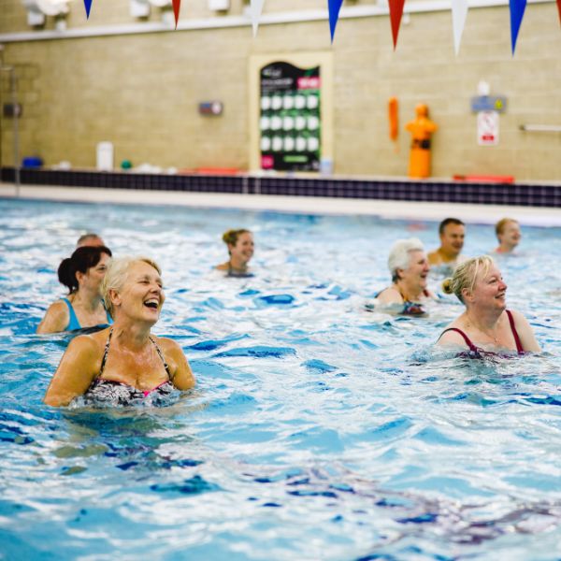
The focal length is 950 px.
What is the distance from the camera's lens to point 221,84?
1781 centimetres

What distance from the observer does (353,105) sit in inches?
648

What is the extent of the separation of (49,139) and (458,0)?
14884 mm

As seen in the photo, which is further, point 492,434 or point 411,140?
point 411,140

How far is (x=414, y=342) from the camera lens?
640cm

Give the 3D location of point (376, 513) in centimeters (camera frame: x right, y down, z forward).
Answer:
(36, 87, 357)

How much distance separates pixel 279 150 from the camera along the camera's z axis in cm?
1736

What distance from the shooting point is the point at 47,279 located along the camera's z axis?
9.03 metres

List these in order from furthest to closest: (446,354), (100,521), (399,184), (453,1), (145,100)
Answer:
(145,100) > (399,184) > (453,1) > (446,354) > (100,521)

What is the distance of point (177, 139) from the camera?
60.4 ft

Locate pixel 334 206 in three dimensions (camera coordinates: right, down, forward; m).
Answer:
(0.82, -1.13, 14.57)

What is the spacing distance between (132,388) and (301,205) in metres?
10.6

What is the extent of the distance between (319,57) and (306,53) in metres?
0.30

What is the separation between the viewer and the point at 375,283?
902cm

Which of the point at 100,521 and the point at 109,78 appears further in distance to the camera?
the point at 109,78

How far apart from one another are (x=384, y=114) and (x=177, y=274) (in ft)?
25.2

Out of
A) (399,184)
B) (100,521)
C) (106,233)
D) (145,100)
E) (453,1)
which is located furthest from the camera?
(145,100)

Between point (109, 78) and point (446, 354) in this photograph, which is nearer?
point (446, 354)

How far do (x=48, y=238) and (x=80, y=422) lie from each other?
26.7 ft

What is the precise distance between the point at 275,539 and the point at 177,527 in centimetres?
37

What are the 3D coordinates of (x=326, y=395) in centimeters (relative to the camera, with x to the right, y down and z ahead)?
(25, 62, 515)

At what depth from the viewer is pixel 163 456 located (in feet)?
13.3

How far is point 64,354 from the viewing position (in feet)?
14.0
